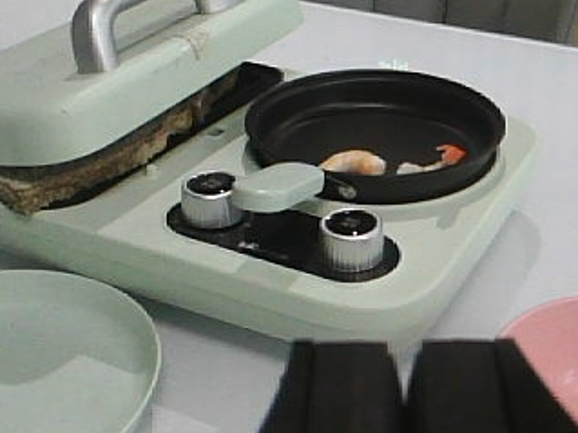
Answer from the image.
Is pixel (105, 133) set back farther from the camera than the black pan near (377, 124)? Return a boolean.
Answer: false
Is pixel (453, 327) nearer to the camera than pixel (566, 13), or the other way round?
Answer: pixel (453, 327)
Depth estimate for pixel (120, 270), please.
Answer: 0.491 m
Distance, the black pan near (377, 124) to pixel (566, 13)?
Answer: 0.710 m
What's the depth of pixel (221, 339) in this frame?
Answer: 0.496 m
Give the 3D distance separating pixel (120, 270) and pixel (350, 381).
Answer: 0.401 m
